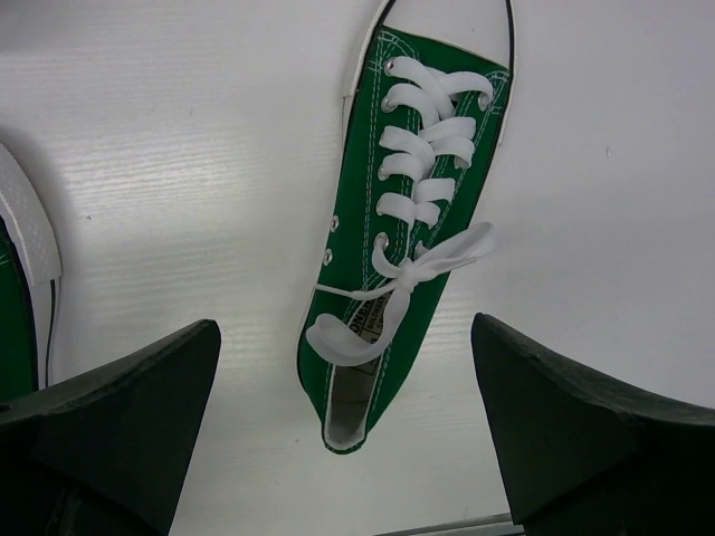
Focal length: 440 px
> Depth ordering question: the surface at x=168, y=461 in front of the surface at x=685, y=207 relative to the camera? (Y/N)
Y
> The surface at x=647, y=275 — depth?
Around 29.3 centimetres
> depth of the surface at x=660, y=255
Around 29.2 centimetres
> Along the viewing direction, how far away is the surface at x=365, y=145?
Around 21.8 centimetres
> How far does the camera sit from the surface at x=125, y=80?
Around 24.1 centimetres
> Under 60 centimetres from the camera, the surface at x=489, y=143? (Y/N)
Y
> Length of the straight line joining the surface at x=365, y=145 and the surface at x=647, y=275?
Around 21.4 centimetres
